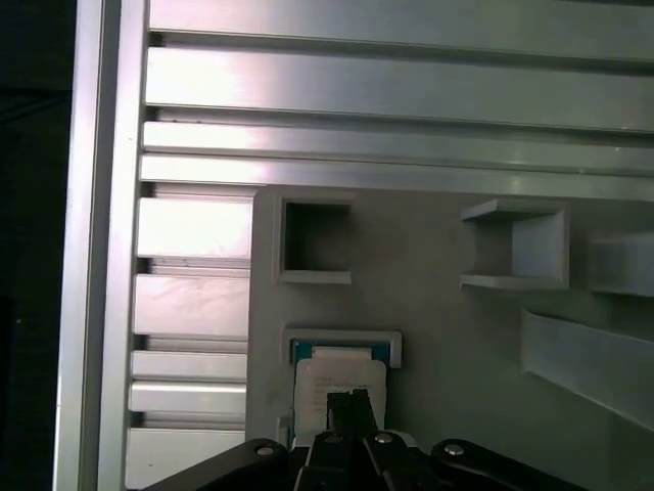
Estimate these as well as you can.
Report the depth value at pixel (x=476, y=400). Round it.
around 0.21 metres
What distance is pixel (x=541, y=416) from the camera at? Round it.
around 0.21 metres
Which one's nearer, pixel (x=158, y=377) or pixel (x=203, y=469)?
pixel (x=203, y=469)
What's the camera's distance to pixel (x=592, y=171)? Round it.
around 0.22 metres
Estimate the camera's range to pixel (x=204, y=216). Round it.
around 0.21 metres
How far away does pixel (x=181, y=172) sit from the point where this was shot? Round it.
around 0.21 metres
If you measured straight from pixel (x=158, y=377) to pixel (x=592, y=171) with a ruler, what would you get? Round it.
around 0.26 metres
